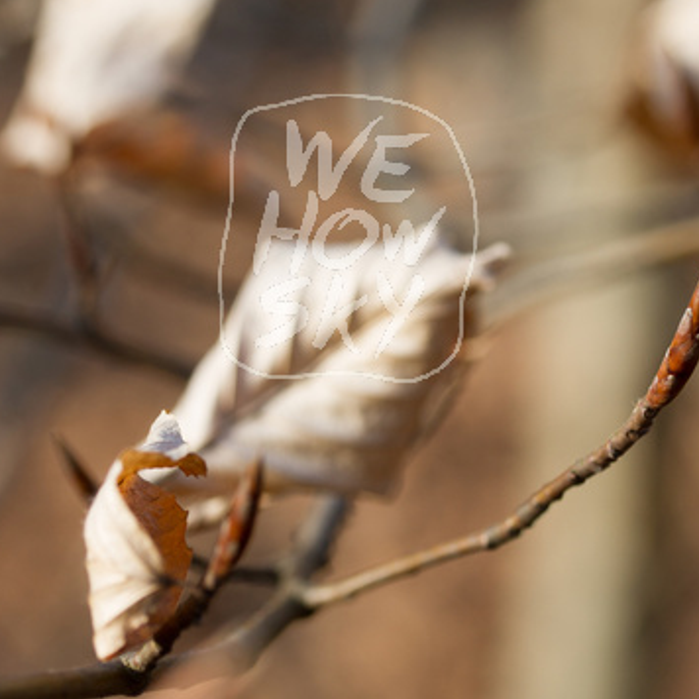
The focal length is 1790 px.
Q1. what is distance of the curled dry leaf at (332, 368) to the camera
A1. 252 millimeters.

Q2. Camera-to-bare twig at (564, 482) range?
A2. 210 millimeters.

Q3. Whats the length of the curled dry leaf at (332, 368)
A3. 56 millimeters.

